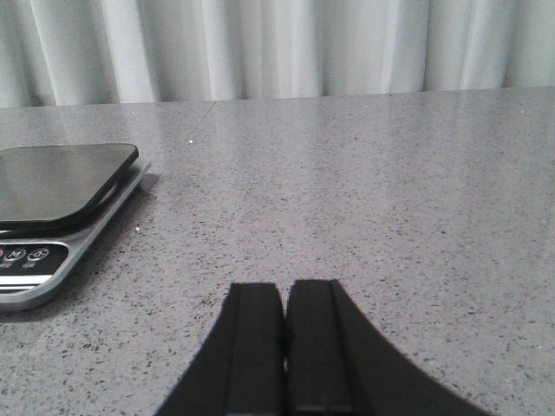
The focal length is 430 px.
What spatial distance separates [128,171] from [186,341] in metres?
0.197

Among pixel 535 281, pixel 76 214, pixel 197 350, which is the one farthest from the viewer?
pixel 76 214

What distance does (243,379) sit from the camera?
0.073 metres

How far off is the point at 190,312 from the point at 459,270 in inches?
6.40

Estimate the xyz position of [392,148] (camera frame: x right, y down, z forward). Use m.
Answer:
(0.124, -0.052, 0.452)

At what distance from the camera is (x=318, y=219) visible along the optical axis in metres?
0.328

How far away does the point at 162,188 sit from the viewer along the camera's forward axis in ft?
1.289

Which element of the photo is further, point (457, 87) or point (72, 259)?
point (457, 87)

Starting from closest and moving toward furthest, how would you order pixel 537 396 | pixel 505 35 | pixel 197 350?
pixel 537 396 < pixel 197 350 < pixel 505 35

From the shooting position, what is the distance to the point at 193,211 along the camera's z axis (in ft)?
1.149

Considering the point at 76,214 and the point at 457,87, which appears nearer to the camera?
the point at 76,214

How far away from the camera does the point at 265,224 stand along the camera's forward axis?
0.324 meters

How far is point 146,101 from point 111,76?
85mm

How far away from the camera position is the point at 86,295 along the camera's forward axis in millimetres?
261

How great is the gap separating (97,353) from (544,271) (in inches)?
10.10

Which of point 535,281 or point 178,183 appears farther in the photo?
point 178,183

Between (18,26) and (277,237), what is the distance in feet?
2.119

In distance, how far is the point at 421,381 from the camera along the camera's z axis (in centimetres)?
6.9

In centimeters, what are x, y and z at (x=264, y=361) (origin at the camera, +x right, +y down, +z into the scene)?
(-0.2, 2.9, 7.7)

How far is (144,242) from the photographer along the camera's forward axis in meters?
0.311

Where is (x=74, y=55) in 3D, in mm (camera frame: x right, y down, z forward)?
(-319, -226, 686)

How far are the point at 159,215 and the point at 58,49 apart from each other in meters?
0.477

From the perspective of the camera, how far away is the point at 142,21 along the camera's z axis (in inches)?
25.20
